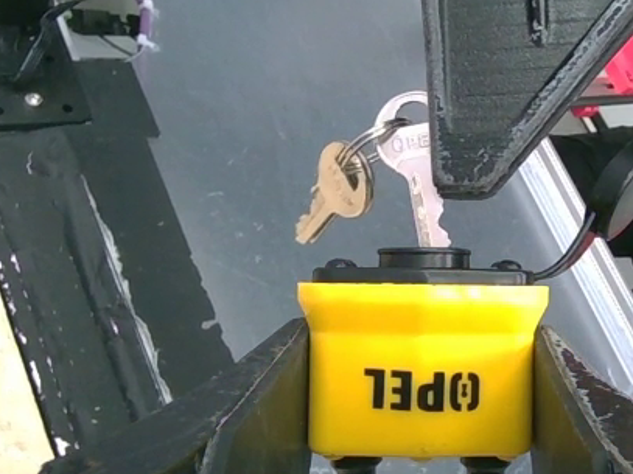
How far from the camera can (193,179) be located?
51.2 centimetres

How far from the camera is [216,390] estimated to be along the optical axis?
107mm

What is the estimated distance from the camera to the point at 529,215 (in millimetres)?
687

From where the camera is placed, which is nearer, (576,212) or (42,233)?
(42,233)

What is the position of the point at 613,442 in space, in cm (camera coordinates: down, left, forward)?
(2.6, -3.7, 7.7)

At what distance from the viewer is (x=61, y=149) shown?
478mm

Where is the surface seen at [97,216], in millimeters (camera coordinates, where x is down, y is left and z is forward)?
(-13, 136, 465)

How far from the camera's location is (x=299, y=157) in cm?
56.8

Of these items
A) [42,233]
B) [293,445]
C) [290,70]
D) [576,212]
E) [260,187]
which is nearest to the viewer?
[293,445]

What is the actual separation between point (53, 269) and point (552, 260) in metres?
0.464

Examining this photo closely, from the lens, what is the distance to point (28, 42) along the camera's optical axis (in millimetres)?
491

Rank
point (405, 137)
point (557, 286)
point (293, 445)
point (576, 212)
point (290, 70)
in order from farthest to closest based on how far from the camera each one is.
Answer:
1. point (576, 212)
2. point (557, 286)
3. point (290, 70)
4. point (405, 137)
5. point (293, 445)

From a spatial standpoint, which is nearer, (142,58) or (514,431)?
(514,431)

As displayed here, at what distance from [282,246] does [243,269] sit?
1.53 inches

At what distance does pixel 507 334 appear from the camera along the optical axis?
122 mm

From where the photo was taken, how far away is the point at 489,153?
0.133 metres

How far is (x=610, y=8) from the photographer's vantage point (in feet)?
0.406

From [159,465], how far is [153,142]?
45.4cm

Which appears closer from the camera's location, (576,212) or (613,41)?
(613,41)

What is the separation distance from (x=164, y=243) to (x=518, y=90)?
37.6cm

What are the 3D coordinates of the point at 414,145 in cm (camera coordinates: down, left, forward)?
(-2.0, -2.1, 14.4)

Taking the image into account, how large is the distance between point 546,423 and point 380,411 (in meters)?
0.032

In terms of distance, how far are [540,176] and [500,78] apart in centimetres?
63.5
